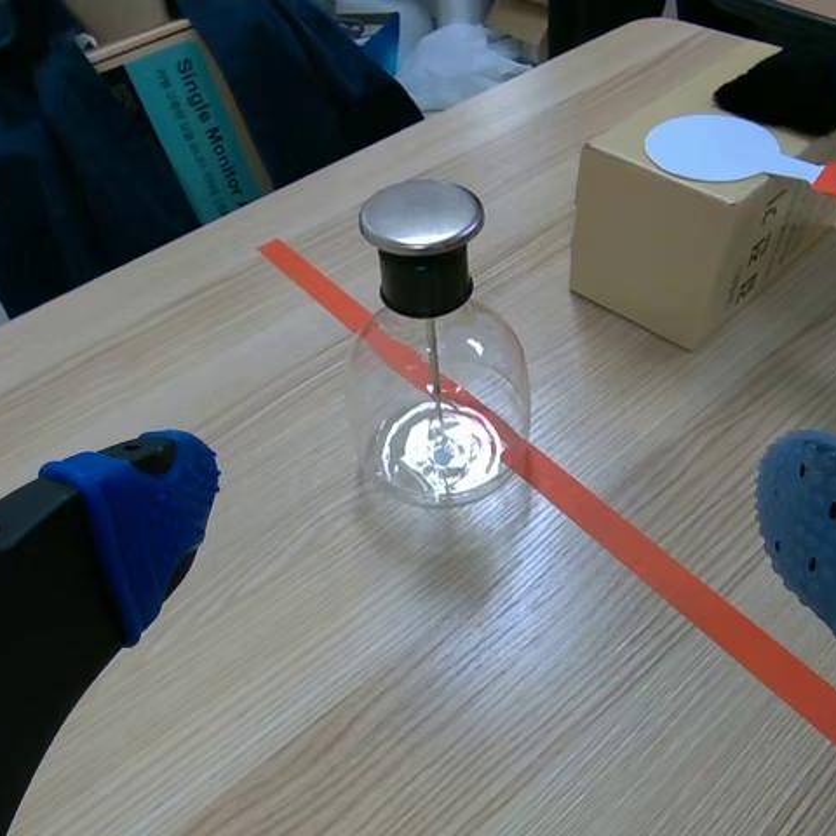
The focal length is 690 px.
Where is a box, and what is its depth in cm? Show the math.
Pixel: (162, 74)
Edges: (156, 138), (228, 89)
Span in pixels = √((228 - 156)² + (138 - 89)²) = 87 px
Real span ≈ 7.3 cm
Depth = focal length · real span / span in pixels = 690 · 7.3 / 87 = 57.9 cm
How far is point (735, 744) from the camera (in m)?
0.28
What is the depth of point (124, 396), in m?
0.43
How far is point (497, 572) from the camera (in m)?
0.33
